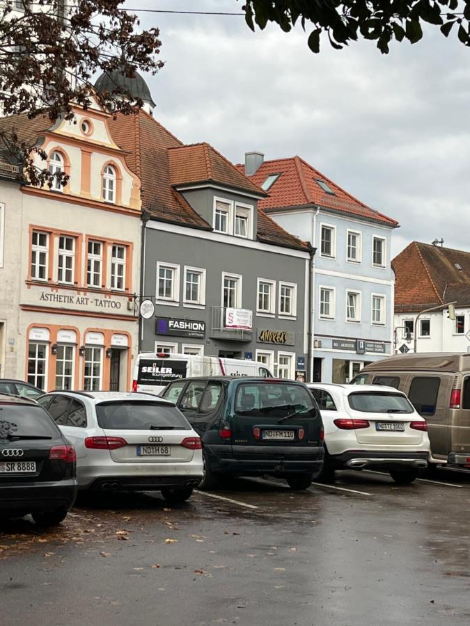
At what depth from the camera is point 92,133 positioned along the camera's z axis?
41.8 m

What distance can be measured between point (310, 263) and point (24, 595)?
44566 millimetres

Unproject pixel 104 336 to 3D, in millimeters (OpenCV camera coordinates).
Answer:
(-4917, 881, 41375)

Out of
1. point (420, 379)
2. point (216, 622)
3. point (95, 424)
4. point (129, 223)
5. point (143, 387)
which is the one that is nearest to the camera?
point (216, 622)

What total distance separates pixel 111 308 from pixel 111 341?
1247mm

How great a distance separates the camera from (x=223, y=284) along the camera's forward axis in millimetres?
47281

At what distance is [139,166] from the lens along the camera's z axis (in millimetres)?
46531

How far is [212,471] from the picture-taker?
53.2 feet

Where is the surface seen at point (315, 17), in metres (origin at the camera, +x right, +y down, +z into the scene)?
(0.52, -1.90, 7.05)

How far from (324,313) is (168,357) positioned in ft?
68.7

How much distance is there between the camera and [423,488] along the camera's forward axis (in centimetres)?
1827

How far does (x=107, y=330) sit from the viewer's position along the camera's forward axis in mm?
41531

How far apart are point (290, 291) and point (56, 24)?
36.3m

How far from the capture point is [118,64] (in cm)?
1580

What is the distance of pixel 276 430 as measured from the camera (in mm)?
16312

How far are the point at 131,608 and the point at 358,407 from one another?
11.0 meters

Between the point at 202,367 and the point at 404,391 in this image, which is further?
the point at 202,367

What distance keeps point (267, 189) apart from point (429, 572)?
158 feet

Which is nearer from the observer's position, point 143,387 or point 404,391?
point 404,391

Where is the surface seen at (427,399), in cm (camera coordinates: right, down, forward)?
(356, 160, 2023)

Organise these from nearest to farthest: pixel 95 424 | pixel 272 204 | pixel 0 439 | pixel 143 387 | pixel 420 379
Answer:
pixel 0 439 → pixel 95 424 → pixel 420 379 → pixel 143 387 → pixel 272 204

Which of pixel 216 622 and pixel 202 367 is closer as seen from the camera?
pixel 216 622

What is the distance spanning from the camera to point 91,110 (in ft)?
136
